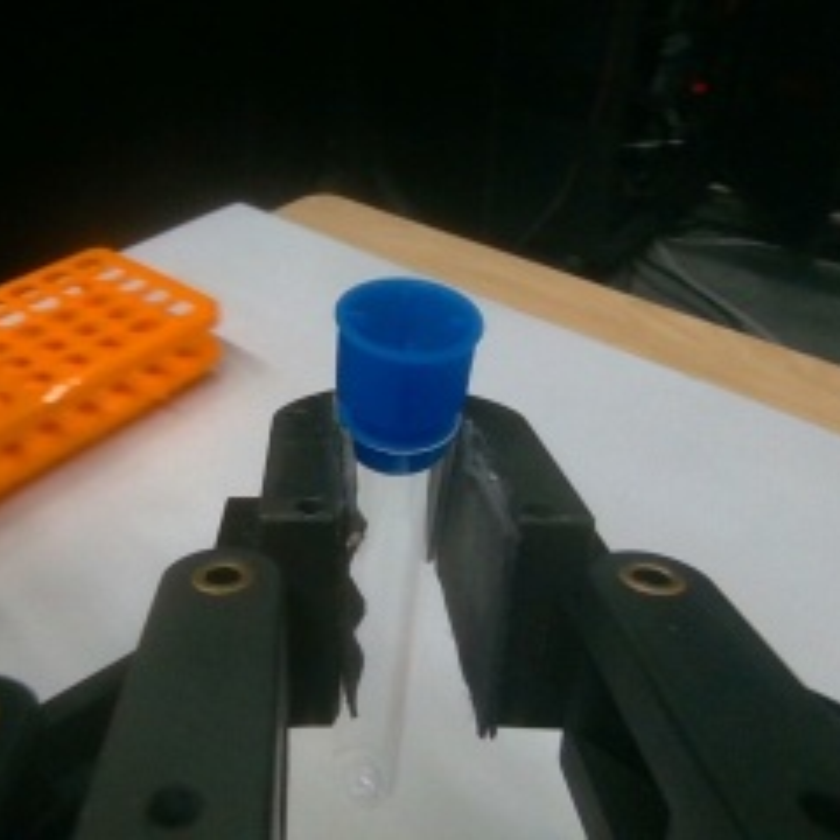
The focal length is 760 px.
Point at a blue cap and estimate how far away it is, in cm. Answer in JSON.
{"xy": [407, 323], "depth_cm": 7.3}
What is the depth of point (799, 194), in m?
1.546
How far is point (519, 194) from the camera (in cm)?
156.2
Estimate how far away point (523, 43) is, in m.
1.389
